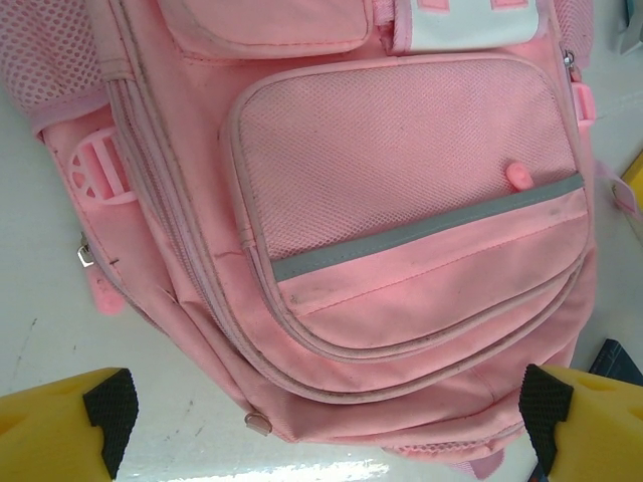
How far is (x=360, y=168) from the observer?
0.197 m

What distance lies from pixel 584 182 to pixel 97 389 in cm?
28.8

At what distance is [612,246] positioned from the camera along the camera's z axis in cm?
37.3

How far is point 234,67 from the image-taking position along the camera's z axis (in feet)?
0.587

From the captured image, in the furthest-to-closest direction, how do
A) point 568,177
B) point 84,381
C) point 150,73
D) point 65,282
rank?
point 568,177, point 65,282, point 150,73, point 84,381

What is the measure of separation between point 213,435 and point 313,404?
0.237ft

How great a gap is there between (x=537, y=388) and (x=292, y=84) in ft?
0.505

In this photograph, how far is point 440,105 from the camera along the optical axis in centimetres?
22.2

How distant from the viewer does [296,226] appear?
0.180 m

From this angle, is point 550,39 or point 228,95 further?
point 550,39

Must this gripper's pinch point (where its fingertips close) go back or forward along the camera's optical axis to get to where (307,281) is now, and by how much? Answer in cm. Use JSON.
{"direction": "forward", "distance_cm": 8.6}

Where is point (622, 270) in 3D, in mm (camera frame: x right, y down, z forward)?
(290, 29, 377)

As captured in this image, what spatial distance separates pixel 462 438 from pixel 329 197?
0.476 ft

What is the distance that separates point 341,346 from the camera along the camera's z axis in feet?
0.611

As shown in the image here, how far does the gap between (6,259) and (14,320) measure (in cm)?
3.0

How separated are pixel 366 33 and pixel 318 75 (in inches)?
1.50

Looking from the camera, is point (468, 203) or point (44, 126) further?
point (468, 203)

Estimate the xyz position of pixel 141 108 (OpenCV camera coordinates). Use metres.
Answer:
(-0.074, -0.053, 0.159)

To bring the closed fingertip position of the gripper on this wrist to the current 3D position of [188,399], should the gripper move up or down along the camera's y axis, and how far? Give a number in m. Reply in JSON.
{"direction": "down", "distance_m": 0.054}

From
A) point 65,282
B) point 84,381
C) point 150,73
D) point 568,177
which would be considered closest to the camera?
point 84,381

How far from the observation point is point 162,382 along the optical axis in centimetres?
21.4

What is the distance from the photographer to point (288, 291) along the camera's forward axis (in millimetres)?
175

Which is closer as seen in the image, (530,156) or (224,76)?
(224,76)

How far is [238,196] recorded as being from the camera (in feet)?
0.566

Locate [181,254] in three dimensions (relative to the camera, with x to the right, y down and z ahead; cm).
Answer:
(-6.3, 0.6, 17.5)

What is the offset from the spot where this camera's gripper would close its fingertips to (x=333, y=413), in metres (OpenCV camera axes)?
(0.004, 0.049, 0.098)

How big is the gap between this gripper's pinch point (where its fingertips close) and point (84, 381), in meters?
0.053
